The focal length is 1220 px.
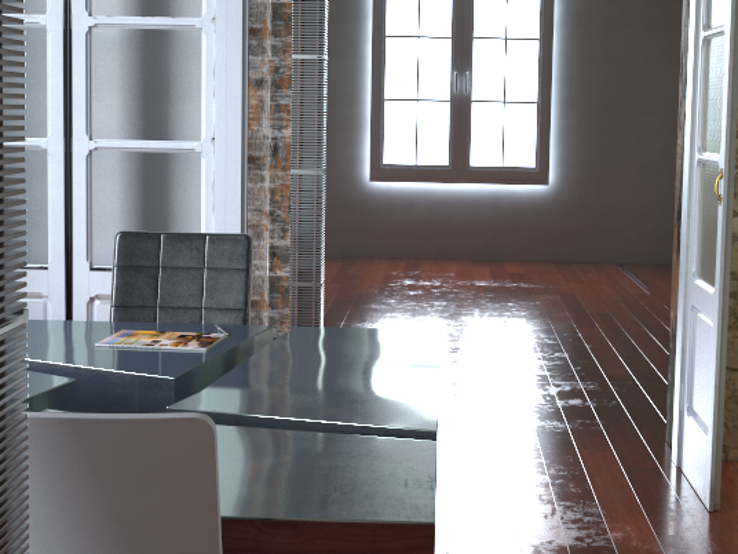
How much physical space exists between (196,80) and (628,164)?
674 centimetres

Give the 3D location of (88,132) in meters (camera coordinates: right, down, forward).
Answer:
(-0.99, -0.51, 4.33)

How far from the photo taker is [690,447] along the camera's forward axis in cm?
436

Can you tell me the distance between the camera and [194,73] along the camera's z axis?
15.2 ft

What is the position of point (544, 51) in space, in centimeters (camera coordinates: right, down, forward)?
(152, -195, 1047)

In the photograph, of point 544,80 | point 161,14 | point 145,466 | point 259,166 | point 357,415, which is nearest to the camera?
point 145,466

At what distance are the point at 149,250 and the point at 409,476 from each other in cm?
183

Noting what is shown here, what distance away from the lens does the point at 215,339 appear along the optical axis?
3399 millimetres

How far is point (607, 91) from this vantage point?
10.6 metres

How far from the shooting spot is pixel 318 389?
2.84m

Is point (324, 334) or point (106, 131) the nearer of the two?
point (324, 334)

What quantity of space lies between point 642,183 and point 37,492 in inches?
378

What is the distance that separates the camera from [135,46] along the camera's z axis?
4.62m

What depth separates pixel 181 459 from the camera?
5.15 feet

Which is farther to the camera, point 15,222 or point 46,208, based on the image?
point 46,208

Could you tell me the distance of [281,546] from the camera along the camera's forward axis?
1.96 m

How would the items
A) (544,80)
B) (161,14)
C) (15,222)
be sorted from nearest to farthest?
(15,222)
(161,14)
(544,80)

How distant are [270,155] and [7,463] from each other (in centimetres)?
312

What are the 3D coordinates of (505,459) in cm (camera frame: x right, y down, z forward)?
(52, 69, 464)

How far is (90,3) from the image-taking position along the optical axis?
168 inches

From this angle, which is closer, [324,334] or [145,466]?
[145,466]

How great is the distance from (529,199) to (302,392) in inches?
322

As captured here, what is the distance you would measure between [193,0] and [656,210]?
22.7ft
